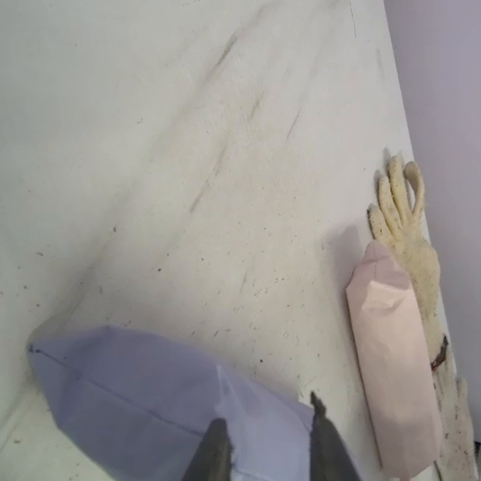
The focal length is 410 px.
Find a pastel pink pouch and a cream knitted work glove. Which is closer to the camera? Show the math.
Pastel pink pouch: pixel (381, 296), depth ~ 29.1 cm
Cream knitted work glove: pixel (397, 221), depth ~ 41.2 cm
Depths: 29.1 < 41.2
Closer to the camera: pastel pink pouch
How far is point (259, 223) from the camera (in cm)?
25.0
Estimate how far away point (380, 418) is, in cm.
32.9
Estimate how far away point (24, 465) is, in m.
0.136
